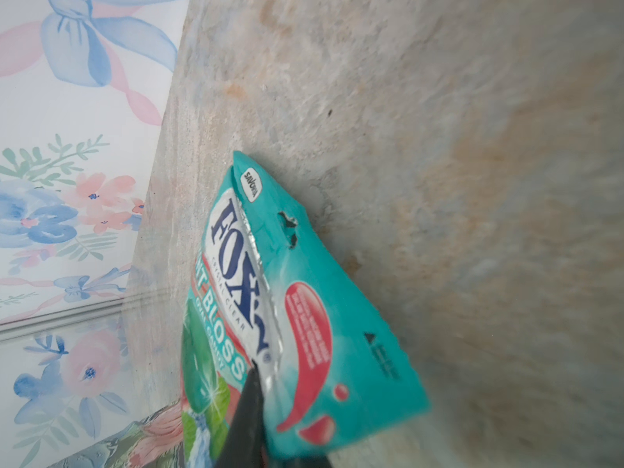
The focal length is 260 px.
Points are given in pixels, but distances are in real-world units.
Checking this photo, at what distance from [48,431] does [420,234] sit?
830 mm

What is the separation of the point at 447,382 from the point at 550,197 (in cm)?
5.5

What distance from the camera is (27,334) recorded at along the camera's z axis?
52.9 cm

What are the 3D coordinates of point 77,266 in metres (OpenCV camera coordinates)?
(-0.470, 0.062, 0.463)

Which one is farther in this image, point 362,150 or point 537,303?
point 362,150

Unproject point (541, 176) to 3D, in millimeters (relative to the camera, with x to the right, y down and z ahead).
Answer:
(52, -13, 70)

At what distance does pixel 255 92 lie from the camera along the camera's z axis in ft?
0.47

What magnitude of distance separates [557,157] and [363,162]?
0.05 metres

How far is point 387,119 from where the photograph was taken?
3.69 inches

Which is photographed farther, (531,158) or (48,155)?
(48,155)

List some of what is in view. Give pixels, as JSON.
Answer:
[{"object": "packet", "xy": [285, 304]}]

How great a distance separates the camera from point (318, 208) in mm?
119

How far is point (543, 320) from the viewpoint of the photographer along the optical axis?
0.236 feet

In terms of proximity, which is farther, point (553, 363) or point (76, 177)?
point (76, 177)

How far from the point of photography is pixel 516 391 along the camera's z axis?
0.08m

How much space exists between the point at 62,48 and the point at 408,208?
12.30 inches

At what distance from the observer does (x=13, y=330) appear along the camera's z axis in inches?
20.06

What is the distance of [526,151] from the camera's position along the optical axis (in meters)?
0.07
